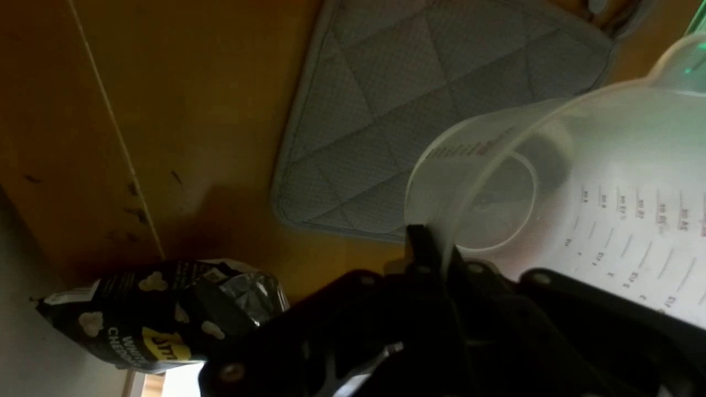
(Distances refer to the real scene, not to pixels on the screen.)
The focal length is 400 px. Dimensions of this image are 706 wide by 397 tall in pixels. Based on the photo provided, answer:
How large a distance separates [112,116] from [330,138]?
13.5 centimetres

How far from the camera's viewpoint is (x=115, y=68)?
22.7cm

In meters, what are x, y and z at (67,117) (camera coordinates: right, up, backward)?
(-0.171, 0.050, -0.239)

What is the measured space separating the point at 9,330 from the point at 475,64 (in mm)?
383

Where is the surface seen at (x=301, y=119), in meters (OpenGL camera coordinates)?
(-0.037, 0.054, -0.268)

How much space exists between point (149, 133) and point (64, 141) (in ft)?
0.161

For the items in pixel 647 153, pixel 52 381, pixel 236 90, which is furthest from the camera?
pixel 52 381

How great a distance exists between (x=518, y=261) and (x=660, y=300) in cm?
6.4

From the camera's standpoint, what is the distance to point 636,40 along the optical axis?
27.9 cm

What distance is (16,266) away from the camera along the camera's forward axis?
0.300m

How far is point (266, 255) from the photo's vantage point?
1.129 ft

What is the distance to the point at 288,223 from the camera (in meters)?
0.324

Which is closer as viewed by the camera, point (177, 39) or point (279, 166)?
point (177, 39)

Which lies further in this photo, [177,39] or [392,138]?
[392,138]

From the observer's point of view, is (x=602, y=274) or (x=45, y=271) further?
(x=45, y=271)

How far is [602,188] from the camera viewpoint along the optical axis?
7.87 inches

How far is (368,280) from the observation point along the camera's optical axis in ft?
0.393

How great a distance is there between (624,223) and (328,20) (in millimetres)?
189

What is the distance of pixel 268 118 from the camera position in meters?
0.265

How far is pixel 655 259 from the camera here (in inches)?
7.49

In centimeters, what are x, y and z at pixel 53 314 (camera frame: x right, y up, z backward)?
(-21.9, -8.2, -29.3)

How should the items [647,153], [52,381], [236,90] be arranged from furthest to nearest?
[52,381] → [236,90] → [647,153]

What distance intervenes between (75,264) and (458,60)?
12.48 inches
